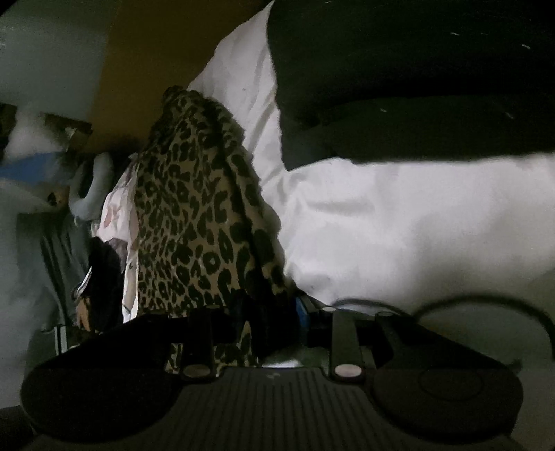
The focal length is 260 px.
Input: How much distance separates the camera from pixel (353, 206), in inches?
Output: 5.1 inches
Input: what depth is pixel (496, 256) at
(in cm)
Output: 7.5 centimetres
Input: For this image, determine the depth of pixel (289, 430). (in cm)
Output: 4.1 centimetres
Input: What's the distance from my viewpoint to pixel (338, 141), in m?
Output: 0.135 metres
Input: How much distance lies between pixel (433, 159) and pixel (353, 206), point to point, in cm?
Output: 4.8 centimetres
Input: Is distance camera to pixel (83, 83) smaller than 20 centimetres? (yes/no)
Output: No
